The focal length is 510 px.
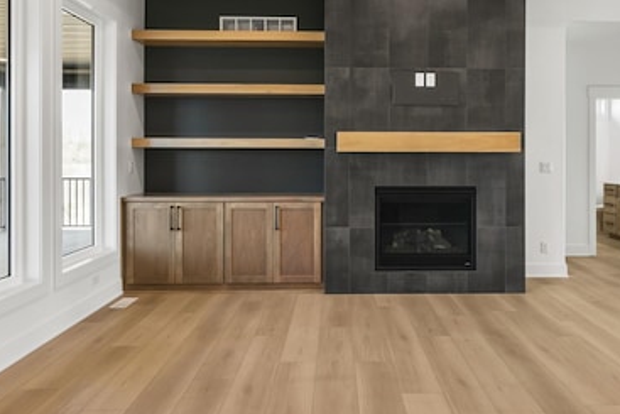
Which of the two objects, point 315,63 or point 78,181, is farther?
point 315,63

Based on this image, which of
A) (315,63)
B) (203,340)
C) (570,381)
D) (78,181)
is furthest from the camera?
(315,63)

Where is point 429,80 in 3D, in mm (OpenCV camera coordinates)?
(1108, -1173, 4510)

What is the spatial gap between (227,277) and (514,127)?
9.88 ft

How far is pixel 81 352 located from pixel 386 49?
3.36 m

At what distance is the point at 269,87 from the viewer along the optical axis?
485 cm

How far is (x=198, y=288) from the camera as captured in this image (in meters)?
4.95

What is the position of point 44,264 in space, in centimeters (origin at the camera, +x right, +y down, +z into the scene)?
(-179, 37, 363)

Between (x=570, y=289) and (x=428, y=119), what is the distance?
2112mm

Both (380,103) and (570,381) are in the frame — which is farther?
(380,103)

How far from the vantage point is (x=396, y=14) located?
4.47 metres

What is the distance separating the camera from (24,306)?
11.2 ft

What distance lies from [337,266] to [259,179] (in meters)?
1.33

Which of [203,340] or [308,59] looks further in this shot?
[308,59]

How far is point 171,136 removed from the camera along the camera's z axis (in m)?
5.39

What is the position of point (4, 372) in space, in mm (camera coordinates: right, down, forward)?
(-1750, 934, 3158)

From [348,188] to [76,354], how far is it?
8.11ft

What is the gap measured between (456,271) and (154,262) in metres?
2.81

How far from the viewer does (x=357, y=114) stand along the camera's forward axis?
4574 millimetres

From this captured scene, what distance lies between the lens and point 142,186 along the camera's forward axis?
5.39m

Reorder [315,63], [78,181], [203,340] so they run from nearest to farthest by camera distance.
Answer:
[203,340] → [78,181] → [315,63]

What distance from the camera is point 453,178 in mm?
4639

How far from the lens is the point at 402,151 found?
455 cm
